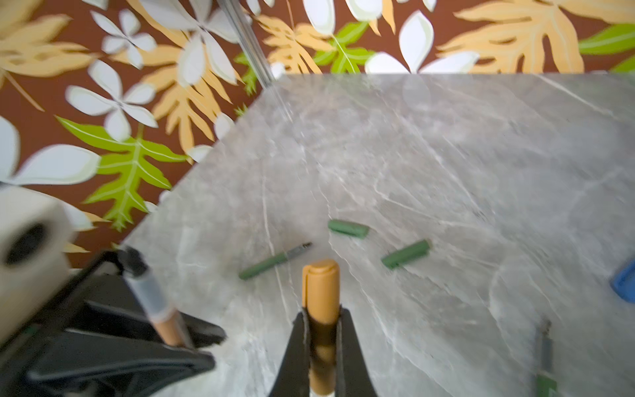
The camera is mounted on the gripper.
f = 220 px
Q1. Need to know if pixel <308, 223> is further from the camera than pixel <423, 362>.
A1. yes

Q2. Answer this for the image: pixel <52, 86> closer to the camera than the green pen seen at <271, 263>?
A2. no

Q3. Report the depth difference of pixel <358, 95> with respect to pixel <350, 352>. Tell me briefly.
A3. The extra depth of pixel <358, 95> over pixel <350, 352> is 16.9 inches.

